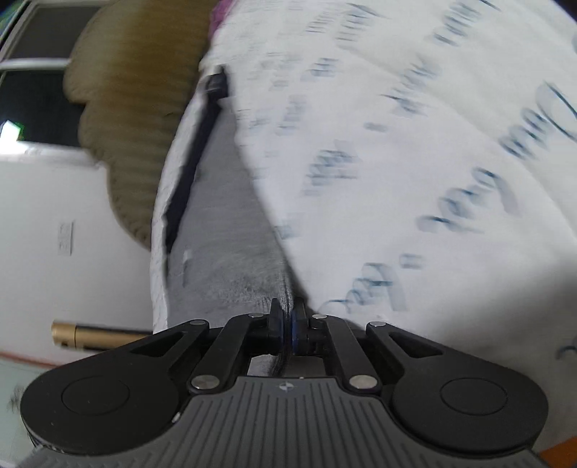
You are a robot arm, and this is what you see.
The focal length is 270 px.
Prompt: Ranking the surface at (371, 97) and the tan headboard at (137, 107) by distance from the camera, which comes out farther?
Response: tan headboard at (137, 107)

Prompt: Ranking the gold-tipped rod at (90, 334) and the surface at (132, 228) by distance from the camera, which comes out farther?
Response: surface at (132, 228)

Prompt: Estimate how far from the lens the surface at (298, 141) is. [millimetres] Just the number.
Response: 176

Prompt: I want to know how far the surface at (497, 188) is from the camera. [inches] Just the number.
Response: 2.7

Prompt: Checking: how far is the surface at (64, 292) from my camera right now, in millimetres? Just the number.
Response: 1017

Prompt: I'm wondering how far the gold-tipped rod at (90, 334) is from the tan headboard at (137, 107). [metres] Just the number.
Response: 1.115

